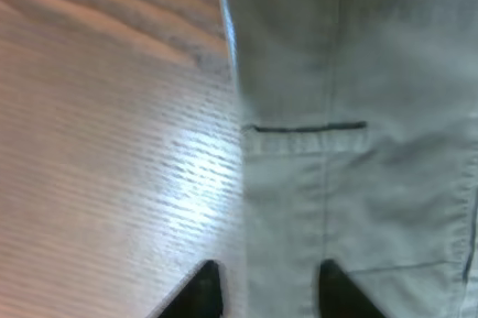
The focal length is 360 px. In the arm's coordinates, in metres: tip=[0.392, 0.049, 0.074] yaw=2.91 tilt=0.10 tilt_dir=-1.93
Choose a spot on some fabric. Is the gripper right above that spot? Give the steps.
Fabric: pixel (427, 62)
Where the gripper would land: (266, 162)
Error right in the picture ≈ 0.069 m
Error up in the picture ≈ 0.048 m
Picture right, in the arm's axes = (cos(yaw), sin(yaw)) = (cos(2.91), sin(2.91)) = (-0.973, 0.230)
Picture up, in the arm's axes = (-sin(yaw), cos(yaw)) = (-0.230, -0.973)
Move = error right × picture right + error up × picture up = 0.069 × (-0.973, 0.230) + 0.048 × (-0.230, -0.973) = (-0.078, -0.031) m
New position = tip + move = (0.392, 0.049) + (-0.078, -0.031) = (0.314, 0.018) m
Distance to move = √((-0.078)² + (-0.031)²) = 0.084 m
Lined up (within 0.02 m)? 0.084 ≥ 0.02, so no
